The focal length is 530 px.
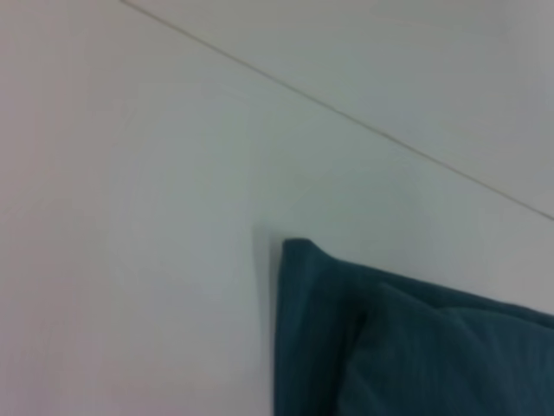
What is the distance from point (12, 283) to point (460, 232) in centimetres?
24.0

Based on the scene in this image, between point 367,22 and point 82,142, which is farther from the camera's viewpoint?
point 367,22

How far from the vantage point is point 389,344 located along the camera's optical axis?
229 mm

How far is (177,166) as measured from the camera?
234 mm

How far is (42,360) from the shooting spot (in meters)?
0.172

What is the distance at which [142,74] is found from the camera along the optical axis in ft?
0.816

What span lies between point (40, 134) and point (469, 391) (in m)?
0.212

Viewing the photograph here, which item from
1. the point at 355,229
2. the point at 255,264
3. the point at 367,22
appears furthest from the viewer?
the point at 367,22

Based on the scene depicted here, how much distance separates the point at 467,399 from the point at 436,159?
0.512ft

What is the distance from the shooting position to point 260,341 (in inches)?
8.46

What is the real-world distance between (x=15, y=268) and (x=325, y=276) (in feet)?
0.426

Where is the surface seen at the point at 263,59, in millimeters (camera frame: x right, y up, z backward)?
(-4, 86, -299)

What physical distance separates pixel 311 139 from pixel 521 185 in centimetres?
17.9

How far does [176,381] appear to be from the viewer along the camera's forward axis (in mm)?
191

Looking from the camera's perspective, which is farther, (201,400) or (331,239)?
(331,239)

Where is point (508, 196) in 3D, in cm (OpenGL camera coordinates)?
(16.0, 1.0, -36.0)

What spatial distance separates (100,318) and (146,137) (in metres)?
0.084

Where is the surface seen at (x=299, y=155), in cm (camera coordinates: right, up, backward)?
(1.5, 2.9, -27.7)

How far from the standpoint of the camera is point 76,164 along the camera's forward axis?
21.0 cm

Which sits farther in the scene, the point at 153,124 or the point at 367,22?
the point at 367,22

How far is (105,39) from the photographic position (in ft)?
0.811

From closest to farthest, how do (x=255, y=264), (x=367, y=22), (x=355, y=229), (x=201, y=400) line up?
(x=201, y=400)
(x=255, y=264)
(x=355, y=229)
(x=367, y=22)

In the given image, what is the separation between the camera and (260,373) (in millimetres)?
208
